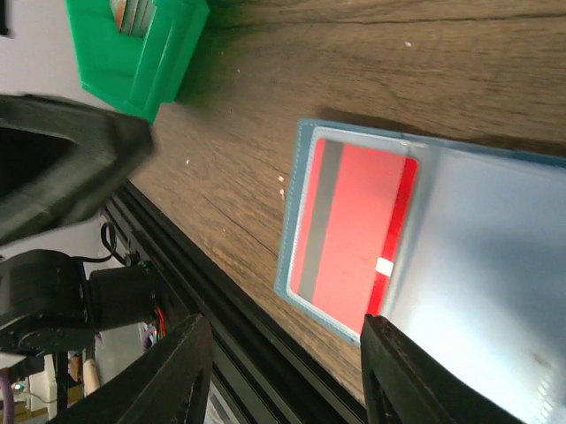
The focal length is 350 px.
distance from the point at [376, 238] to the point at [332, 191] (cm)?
3.1 centimetres
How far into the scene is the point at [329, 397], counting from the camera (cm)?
19.6 centimetres
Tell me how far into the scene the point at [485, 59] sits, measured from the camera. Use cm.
12.3 centimetres
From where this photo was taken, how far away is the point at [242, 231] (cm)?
25.4 centimetres
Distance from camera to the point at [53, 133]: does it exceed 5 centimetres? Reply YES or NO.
YES
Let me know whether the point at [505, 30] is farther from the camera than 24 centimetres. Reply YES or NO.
NO
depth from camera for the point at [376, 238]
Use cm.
15.2 centimetres
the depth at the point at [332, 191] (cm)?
16.6 centimetres
